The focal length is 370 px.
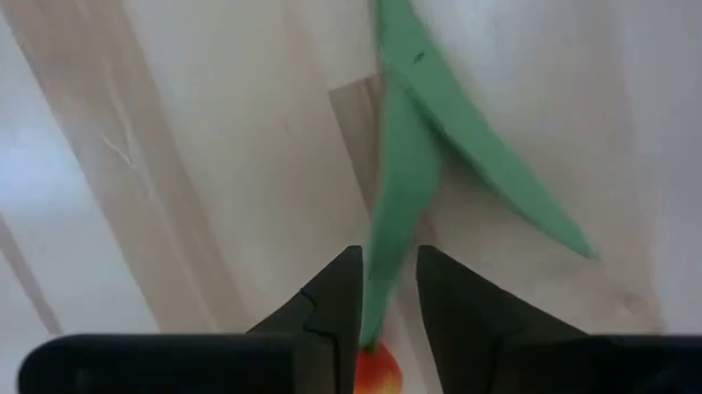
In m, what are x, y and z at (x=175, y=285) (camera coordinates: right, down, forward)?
(-0.064, 0.032, 0.135)

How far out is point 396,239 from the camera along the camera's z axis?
12.3cm

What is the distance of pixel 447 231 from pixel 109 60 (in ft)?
0.405

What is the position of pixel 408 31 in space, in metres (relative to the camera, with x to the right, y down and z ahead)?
(0.017, -0.049, 0.107)

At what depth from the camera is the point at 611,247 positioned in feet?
0.399

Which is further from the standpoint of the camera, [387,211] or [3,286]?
[3,286]

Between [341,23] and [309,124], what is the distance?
0.032 metres

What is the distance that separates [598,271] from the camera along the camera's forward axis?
12.4 cm

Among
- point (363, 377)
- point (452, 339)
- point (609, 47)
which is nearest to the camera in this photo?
point (452, 339)

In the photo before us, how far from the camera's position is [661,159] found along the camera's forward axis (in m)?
0.114

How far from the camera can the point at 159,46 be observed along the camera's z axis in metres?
0.115

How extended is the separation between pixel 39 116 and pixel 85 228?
4.0 centimetres

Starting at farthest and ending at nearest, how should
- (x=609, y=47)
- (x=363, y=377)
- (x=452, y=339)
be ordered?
(x=363, y=377), (x=609, y=47), (x=452, y=339)

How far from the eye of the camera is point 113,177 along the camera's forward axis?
0.127 m

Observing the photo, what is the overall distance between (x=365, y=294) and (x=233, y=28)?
96 millimetres

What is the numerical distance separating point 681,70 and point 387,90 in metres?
0.088

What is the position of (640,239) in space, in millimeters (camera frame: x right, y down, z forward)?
(97, 14, 120)

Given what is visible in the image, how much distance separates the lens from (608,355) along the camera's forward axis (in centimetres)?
3.6

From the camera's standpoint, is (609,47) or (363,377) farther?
(363,377)

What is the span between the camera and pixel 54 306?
5.53 inches

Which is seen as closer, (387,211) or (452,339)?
(452,339)

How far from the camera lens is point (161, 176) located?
0.411 feet

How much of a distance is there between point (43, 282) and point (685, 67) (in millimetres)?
229
